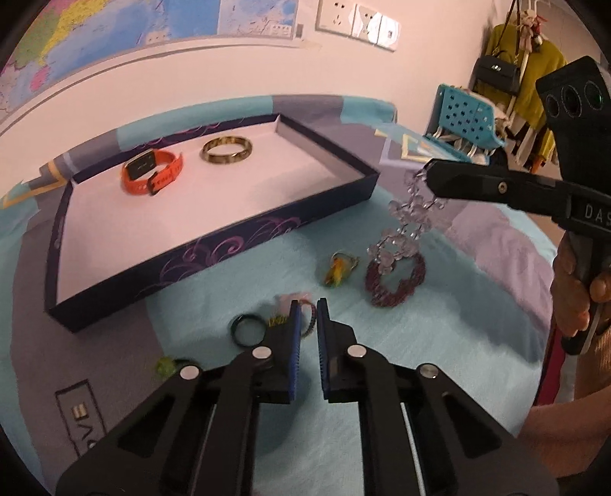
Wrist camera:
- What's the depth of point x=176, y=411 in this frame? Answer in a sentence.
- The z-distance from the camera to point x=176, y=411 is 0.046 m.
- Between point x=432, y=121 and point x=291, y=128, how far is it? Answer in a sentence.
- Taking depth into account, point x=291, y=128 and point x=432, y=121 are 0.731 m apart.
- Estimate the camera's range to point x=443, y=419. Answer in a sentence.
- The depth of point x=443, y=419 is 0.043 m.
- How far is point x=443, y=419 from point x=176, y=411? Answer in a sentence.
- Between point x=443, y=419 and point x=176, y=411, the distance is 0.074 m.
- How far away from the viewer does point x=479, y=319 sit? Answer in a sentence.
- As far as I can tell, point x=479, y=319 is 0.148 m from the camera.
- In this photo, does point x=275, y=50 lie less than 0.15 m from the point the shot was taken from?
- No.
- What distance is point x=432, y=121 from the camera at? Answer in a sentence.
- In camera coordinates, point x=432, y=121 has a depth of 0.713 m.
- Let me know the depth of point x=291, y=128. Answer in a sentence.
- Relative to the camera, point x=291, y=128 sits at a depth of 0.290 m.
